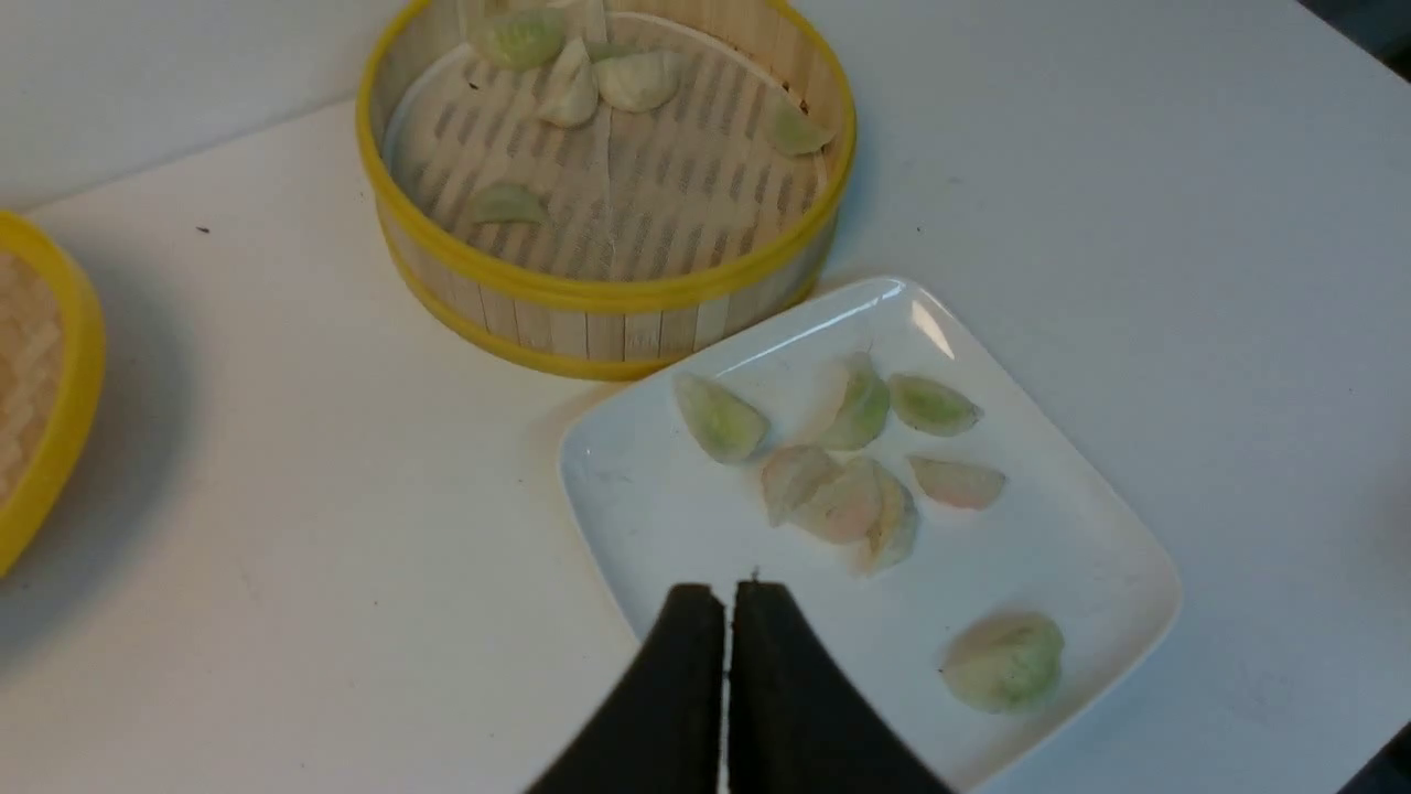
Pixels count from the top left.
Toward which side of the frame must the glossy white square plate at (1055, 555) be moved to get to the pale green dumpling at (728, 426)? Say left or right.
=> left
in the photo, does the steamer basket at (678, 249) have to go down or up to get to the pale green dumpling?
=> down
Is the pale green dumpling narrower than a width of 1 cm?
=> no
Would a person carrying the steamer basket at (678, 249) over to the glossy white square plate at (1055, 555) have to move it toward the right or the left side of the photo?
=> right
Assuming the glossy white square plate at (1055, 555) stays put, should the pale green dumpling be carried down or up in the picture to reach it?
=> down
